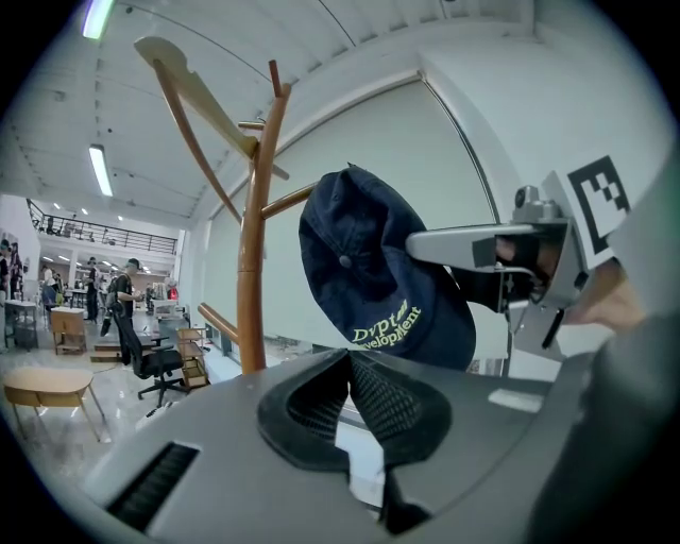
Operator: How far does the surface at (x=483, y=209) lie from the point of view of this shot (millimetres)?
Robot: I'd estimate 477 mm.
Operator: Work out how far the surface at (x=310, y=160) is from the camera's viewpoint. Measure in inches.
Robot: About 41 in from the camera.
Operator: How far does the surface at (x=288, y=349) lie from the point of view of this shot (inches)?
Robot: Roughly 41 in.
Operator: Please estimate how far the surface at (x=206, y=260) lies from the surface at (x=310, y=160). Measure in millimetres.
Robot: That's roughly 2485 mm.
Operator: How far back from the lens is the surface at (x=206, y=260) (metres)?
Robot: The camera is 2.26 m from the surface at (x=206, y=260).
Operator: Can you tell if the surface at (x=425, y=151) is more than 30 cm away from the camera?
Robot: Yes.
